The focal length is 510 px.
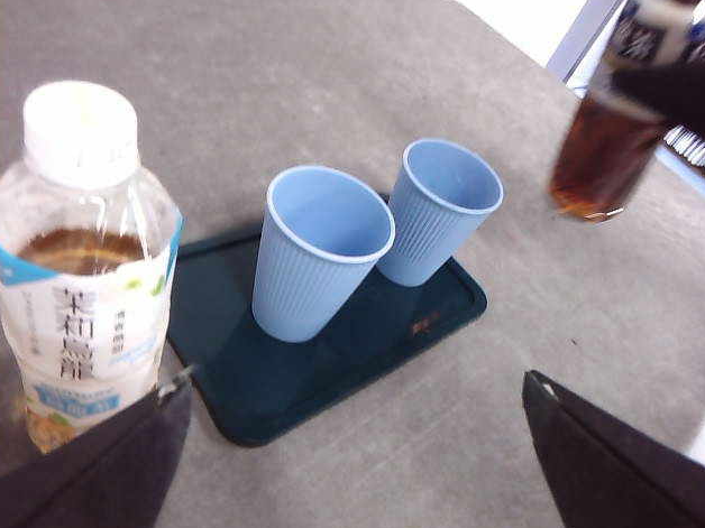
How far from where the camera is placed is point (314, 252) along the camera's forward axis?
29.0 cm

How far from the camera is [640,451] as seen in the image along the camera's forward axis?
0.083 metres

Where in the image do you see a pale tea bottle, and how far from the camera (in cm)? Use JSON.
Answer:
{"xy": [87, 266], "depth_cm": 16.6}

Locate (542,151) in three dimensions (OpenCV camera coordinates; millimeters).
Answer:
(273, -161, 732)

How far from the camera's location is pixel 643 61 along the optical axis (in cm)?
22.0

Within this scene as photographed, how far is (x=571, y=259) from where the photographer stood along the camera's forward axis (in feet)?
1.900

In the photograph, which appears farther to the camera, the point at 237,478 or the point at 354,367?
the point at 354,367

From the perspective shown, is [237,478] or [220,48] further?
[220,48]

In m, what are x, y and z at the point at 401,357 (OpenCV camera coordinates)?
(0.038, 0.073, 0.397)

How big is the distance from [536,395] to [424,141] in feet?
1.064

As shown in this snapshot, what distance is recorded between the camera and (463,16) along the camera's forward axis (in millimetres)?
1011

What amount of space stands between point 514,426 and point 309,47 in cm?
54.8

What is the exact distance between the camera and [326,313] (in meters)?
0.349

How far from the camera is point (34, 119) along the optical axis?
0.145 meters

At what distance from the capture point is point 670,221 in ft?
2.390

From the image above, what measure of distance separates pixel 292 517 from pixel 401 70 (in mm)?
633

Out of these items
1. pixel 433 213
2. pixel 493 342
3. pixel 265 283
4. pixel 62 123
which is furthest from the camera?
pixel 493 342

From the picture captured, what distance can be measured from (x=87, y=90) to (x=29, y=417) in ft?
0.577

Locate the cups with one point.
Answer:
(322, 249)
